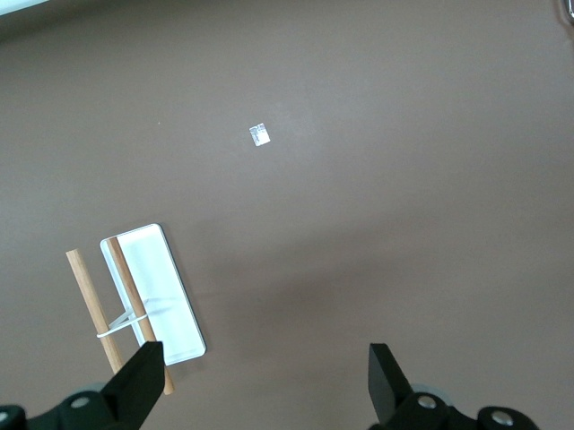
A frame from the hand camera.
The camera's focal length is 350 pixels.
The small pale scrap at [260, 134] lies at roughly 55.3 cm from the camera.
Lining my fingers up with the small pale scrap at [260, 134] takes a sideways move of 3.7 cm left.
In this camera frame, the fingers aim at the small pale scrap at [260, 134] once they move up.
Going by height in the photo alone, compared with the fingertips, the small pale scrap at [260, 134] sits higher.
